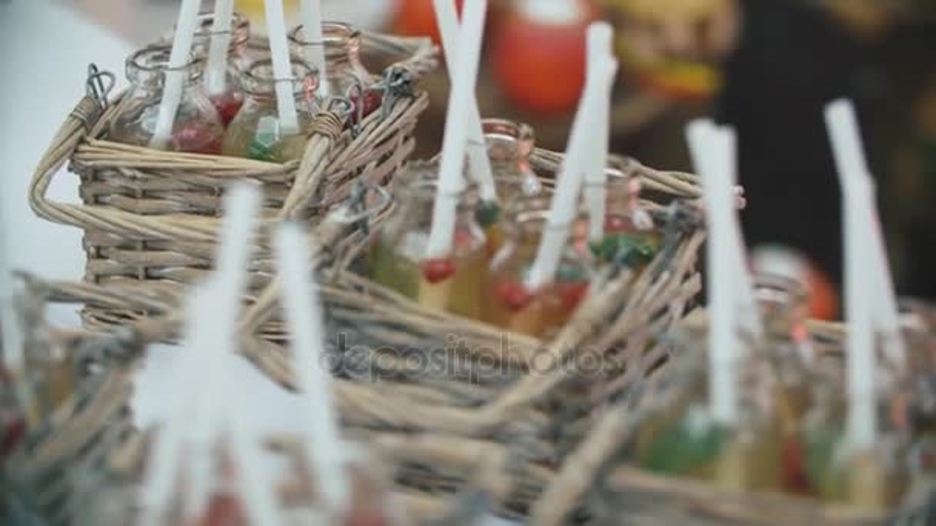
Tell me the distance from the viewpoint to the paper straw at column 856, row 276. Give it in cm. Reply in plain English.

Relative to the camera, the paper straw at column 856, row 276 sits at a depth of 102.1 cm.

Work out how far the bottle with red liquid at column 413, row 243 is from the wicker basket at column 190, row 188. Give it in cm. Reply in plain English.

Taking depth into account, the bottle with red liquid at column 413, row 243 and the wicker basket at column 190, row 188 are 19.9 cm apart.

How much distance separates the camera from the bottle with yellow liquid at column 787, row 366? Give it in cm. Reply in plain English.

The bottle with yellow liquid at column 787, row 366 has a depth from the camera of 105.3 cm.

What would you say the width of the bottle with red liquid at column 413, row 243 is? Give it in cm. Reply in plain English.

From the image, the width of the bottle with red liquid at column 413, row 243 is estimated at 6.4 cm.

